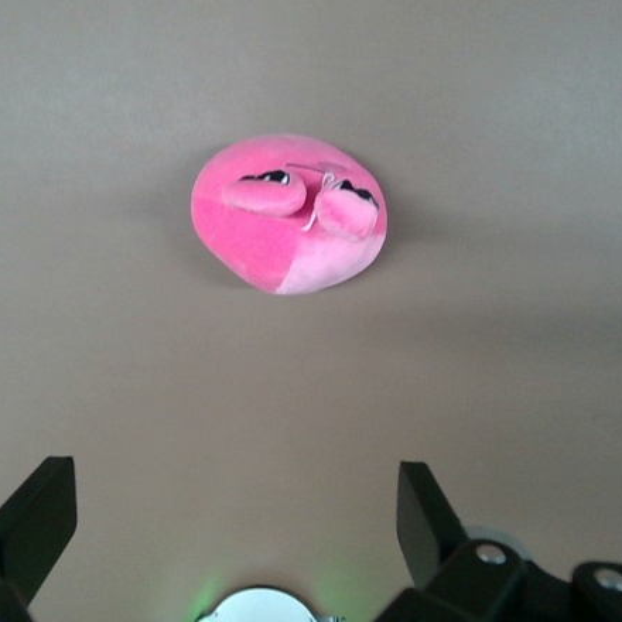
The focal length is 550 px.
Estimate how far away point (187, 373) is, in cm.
63.4
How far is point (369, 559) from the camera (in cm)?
66.7
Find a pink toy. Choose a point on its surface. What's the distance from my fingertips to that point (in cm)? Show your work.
Where the fingertips would meet: at (236, 495), depth ≈ 16.4 cm
Pink toy: at (290, 214), depth ≈ 41.1 cm
Ahead = object depth − fingertip depth = 41.1 − 16.4 = 24.7 cm
Right of the fingertips ≈ 2.5 cm
Down from the fingertips ≈ -11.8 cm
Total distance = √(ahead² + right² + down²) = √(24.7² + 2.5² + (-11.8)²) = 27.5 cm
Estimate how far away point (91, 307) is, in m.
0.626
